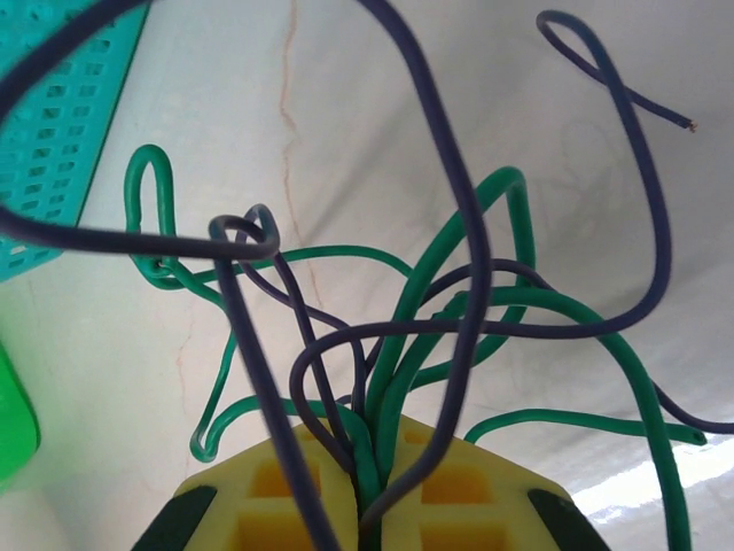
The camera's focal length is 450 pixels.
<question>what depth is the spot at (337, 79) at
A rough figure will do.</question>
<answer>14cm</answer>
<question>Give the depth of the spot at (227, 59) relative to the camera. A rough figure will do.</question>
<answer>17cm</answer>
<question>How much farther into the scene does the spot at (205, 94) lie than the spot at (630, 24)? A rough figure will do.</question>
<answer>8cm</answer>
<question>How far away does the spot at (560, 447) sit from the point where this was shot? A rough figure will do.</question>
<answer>13cm</answer>
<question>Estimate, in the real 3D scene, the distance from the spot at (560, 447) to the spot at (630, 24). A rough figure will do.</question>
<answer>11cm</answer>
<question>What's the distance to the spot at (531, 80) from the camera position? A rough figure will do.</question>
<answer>11cm</answer>
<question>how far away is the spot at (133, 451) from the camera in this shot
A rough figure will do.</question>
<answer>28cm</answer>
